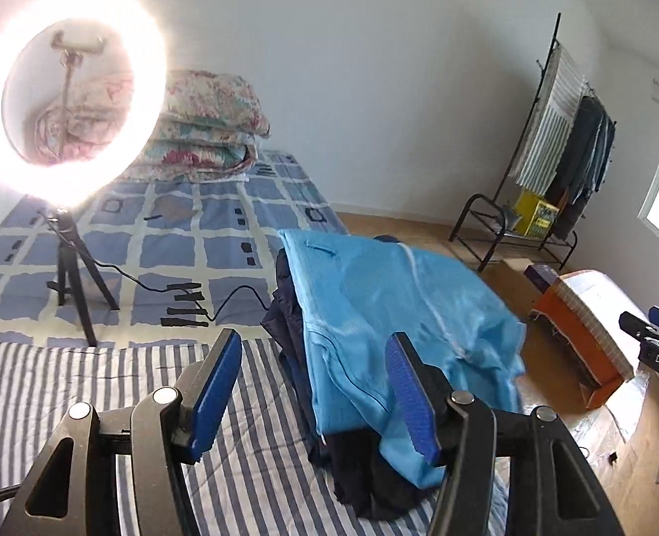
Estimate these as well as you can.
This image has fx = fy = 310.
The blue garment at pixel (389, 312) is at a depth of 13.0 in.
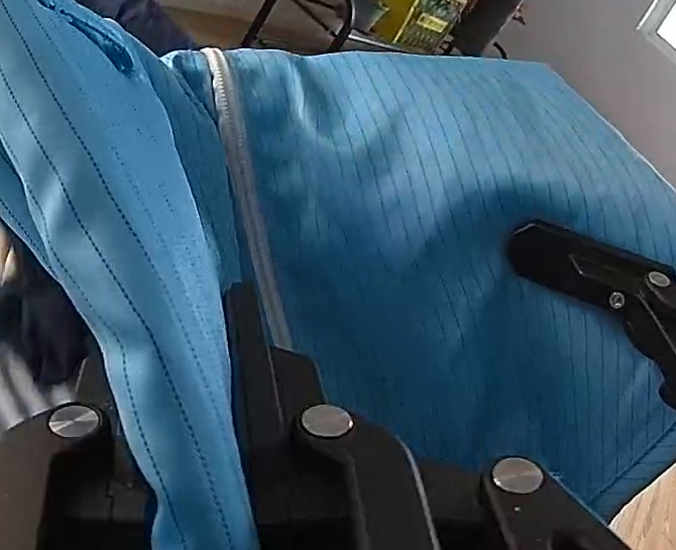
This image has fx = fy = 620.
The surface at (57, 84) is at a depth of 3.2 in.
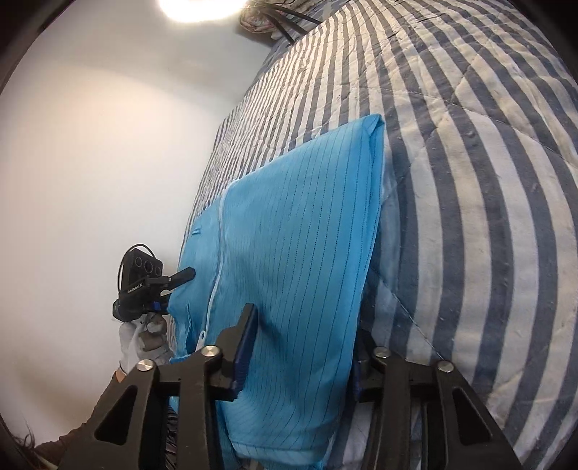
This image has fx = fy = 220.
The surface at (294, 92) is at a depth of 9.8 in.
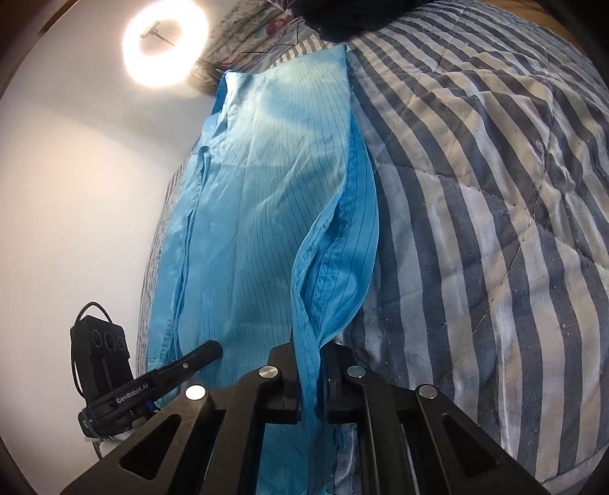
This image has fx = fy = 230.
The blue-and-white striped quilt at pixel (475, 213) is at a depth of 3.9 in.
